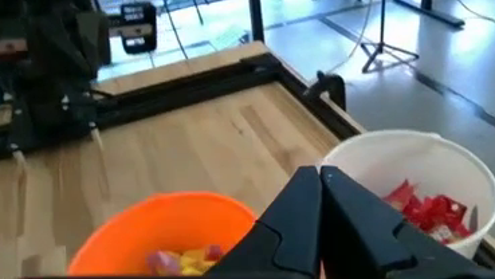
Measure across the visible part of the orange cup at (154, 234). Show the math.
Real size ≈ 13.2 cm
Edge pixels: (74, 258), (246, 207)
Size in the image = √((246 - 74)² + (258 - 207)²) = 179 px
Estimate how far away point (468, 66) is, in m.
2.59
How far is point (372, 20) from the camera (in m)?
3.30
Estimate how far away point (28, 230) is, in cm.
50.1
